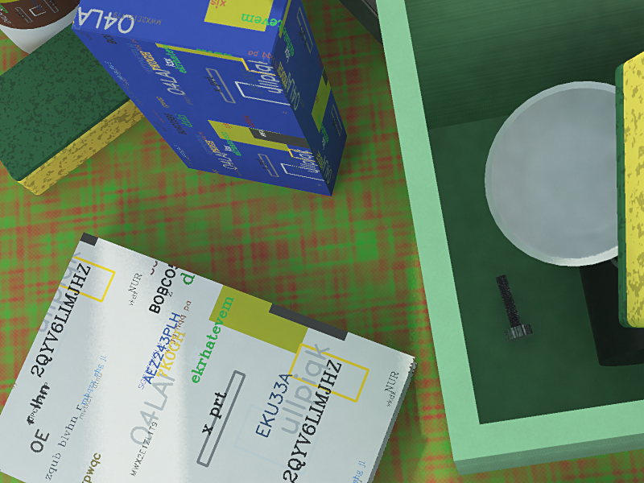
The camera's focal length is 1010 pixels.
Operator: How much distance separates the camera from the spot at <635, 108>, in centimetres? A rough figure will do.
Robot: Roughly 40 centimetres.
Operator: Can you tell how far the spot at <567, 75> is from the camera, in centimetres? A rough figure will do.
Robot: Somewhere near 52 centimetres.
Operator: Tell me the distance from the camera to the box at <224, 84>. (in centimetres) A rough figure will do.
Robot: Roughly 43 centimetres.
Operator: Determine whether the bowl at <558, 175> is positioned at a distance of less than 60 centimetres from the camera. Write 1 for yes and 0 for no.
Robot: 1
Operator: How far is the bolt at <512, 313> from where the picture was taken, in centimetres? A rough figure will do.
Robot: Depth: 53 centimetres.
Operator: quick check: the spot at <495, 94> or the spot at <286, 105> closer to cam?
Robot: The spot at <286, 105> is closer to the camera.
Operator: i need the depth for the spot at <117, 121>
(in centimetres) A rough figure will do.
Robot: 58 centimetres, roughly.
